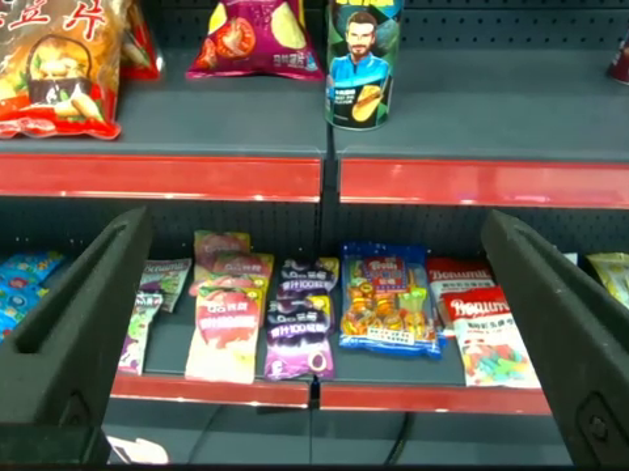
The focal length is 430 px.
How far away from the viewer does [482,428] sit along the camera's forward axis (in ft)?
3.377

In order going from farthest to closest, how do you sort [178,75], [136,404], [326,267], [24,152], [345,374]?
[136,404]
[326,267]
[345,374]
[178,75]
[24,152]

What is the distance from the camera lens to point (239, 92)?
502mm

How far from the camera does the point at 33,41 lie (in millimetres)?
409

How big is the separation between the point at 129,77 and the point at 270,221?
1.262 feet

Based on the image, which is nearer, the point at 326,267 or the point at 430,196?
the point at 430,196

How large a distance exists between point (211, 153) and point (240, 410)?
2.544 feet

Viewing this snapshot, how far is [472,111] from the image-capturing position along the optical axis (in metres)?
0.468

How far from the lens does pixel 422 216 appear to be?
83.2 cm

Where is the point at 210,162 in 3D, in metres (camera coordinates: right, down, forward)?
(-0.096, -0.067, 0.392)

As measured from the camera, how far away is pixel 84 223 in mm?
850

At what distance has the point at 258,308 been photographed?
2.376 ft

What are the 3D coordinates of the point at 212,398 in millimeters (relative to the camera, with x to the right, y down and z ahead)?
(-162, 262, 671)

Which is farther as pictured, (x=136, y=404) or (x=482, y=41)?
(x=136, y=404)

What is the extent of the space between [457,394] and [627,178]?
16.40 inches

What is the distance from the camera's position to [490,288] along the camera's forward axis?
777mm

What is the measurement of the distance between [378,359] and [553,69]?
481mm

